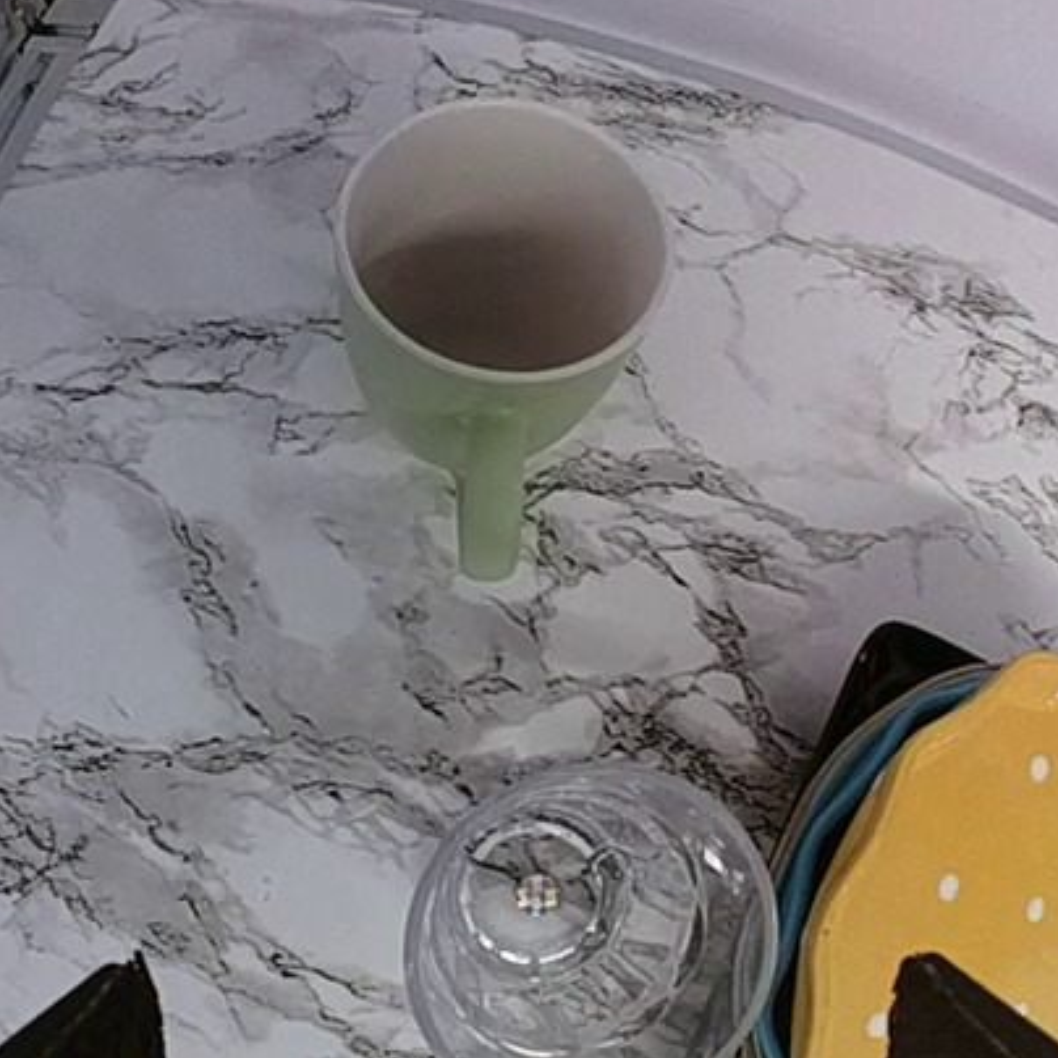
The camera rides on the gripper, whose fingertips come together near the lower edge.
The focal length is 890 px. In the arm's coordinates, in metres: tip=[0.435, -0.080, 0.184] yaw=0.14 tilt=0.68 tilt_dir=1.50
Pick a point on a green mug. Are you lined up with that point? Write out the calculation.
Green mug: pixel (501, 231)
Going straight down, the gripper lands at: (432, 874)
Error right in the picture: about 0.015 m
Error up in the picture: about 0.179 m
Picture right, in the arm's axes = (cos(yaw), sin(yaw)) = (cos(0.14), sin(0.14)) = (0.990, 0.140)
Picture up, in the arm's axes = (-sin(yaw), cos(yaw)) = (-0.140, 0.990)
Move = error right * picture right + error up * picture up = 0.015 * (0.990, 0.140) + 0.179 * (-0.140, 0.990) = (-0.010, 0.179) m
Target = tip + move = (0.435, -0.080) + (-0.010, 0.179) = (0.425, 0.099) m
Distance to move = sqrt((-0.010)^2 + 0.179^2) = 0.179 m
Lined up (within 0.02 m)? 0.179 >= 0.02, so no
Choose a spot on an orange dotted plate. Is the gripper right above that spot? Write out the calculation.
Orange dotted plate: pixel (1035, 844)
Going straight down, the gripper lands at: (432, 874)
Error right in the picture: about 0.179 m
Error up in the picture: about -0.002 m
Picture right, in the arm's axes = (cos(yaw), sin(yaw)) = (cos(0.14), sin(0.14)) = (0.990, 0.140)
Picture up, in the arm's axes = (-sin(yaw), cos(yaw)) = (-0.140, 0.990)
Move = error right * picture right + error up * picture up = 0.179 * (0.990, 0.140) + (-0.002) * (-0.140, 0.990) = (0.177, 0.023) m
Target = tip + move = (0.435, -0.080) + (0.177, 0.023) = (0.612, -0.057) m
Distance to move = sqrt(0.177^2 + 0.023^2) = 0.178 m
Lined up (within 0.02 m)? 0.178 >= 0.02, so no
